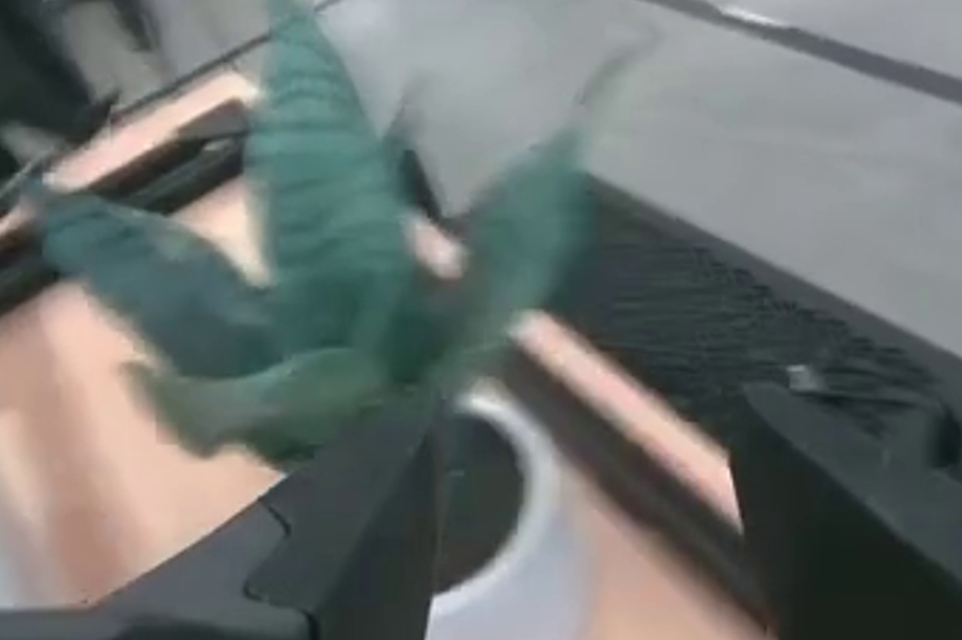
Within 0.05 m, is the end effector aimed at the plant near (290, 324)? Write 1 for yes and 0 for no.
0
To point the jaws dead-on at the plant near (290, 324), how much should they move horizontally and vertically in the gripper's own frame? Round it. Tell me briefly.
Shift 0.08 m left and 0.07 m down.
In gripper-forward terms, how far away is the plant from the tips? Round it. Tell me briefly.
Still 0.18 m.
